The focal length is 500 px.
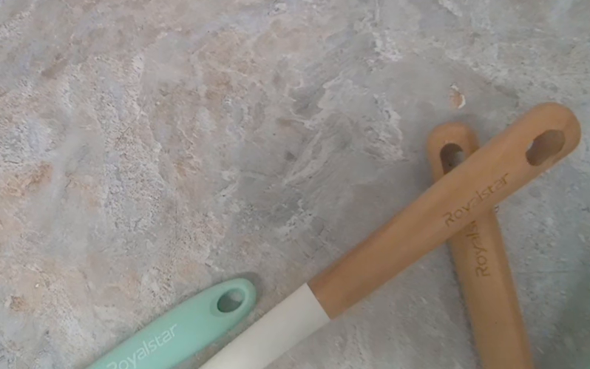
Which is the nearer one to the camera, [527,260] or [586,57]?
[527,260]

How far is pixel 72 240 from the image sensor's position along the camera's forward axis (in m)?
0.247

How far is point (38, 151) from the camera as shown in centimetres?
25.9

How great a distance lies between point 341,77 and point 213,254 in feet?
0.364

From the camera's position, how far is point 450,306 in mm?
245

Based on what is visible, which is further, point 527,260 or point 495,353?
point 527,260

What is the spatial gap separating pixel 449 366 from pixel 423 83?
0.126 m

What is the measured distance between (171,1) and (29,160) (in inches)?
4.73

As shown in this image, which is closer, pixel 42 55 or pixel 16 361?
pixel 16 361

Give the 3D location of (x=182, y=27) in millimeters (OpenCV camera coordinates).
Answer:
(-68, -86, 279)

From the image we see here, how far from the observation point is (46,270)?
243mm

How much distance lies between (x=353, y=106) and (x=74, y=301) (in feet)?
0.559

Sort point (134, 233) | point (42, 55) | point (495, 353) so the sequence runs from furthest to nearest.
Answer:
1. point (42, 55)
2. point (134, 233)
3. point (495, 353)

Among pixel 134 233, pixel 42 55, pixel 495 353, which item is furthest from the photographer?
pixel 42 55

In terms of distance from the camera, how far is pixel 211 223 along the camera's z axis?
25.2cm

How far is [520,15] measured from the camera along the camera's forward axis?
28.2 centimetres

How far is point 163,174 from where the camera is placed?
257 millimetres

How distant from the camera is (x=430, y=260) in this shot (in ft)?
0.819

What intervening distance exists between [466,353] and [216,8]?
207mm

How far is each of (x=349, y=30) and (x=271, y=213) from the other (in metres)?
0.105

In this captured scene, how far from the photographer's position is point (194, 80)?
0.271 meters

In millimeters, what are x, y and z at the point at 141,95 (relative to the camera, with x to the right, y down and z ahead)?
(-89, -47, 268)

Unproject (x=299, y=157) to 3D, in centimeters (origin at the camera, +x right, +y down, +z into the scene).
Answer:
(0.0, -1.3, 26.1)
